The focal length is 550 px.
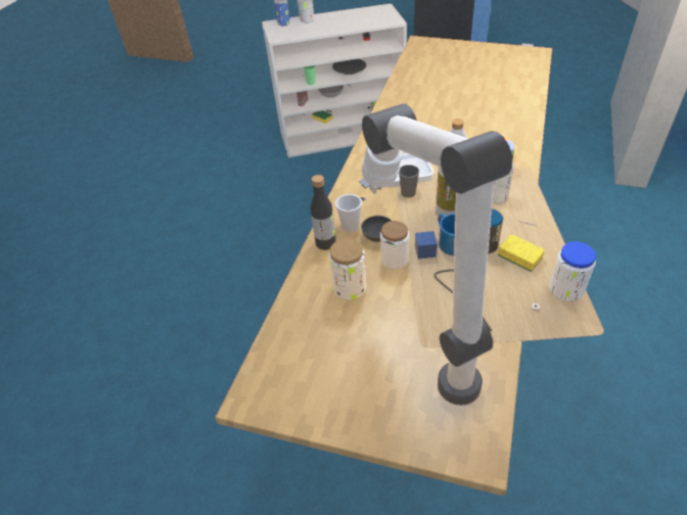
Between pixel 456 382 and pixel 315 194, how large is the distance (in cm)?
60.3

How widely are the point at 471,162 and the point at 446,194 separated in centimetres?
76.9

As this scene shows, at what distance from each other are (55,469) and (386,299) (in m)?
1.40

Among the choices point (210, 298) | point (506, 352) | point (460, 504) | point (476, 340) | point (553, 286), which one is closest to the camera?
point (476, 340)

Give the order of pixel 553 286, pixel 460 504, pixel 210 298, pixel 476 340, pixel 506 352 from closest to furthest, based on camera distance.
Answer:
pixel 476 340 < pixel 506 352 < pixel 553 286 < pixel 460 504 < pixel 210 298

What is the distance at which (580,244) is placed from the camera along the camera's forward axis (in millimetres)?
1322

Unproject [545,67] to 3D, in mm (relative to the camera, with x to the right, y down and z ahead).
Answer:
(835, -785, 2231)

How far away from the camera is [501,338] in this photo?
1.31m

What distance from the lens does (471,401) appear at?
1.19 metres

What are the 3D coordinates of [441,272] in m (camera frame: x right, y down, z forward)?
(0.264, 0.040, 1.470)

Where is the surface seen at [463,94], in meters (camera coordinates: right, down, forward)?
(0.468, -0.636, 2.119)

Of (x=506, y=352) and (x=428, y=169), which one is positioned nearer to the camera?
(x=506, y=352)

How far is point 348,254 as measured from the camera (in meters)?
1.34

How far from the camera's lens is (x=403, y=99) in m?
2.12

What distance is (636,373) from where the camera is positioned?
6.767ft

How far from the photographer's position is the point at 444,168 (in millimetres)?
846

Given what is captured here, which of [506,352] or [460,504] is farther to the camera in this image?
[460,504]

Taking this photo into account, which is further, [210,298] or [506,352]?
[210,298]

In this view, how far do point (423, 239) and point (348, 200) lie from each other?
0.26 m

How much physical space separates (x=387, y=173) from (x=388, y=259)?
40.0 centimetres

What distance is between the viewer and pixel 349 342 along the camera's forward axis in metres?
1.34

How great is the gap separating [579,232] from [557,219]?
128mm

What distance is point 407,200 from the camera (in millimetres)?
1693
